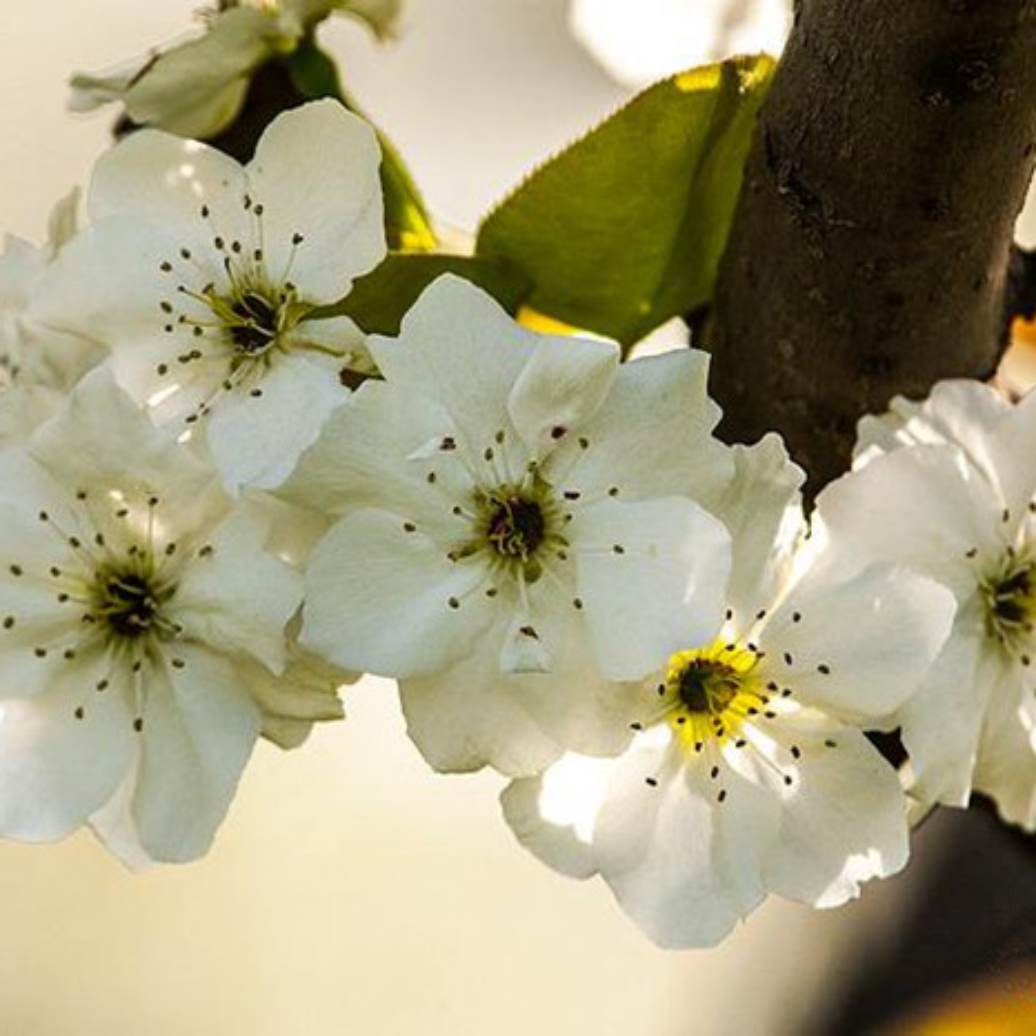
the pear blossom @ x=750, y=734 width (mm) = 33
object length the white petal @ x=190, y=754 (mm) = 16
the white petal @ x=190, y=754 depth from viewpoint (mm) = 229
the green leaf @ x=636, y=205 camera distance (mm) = 256
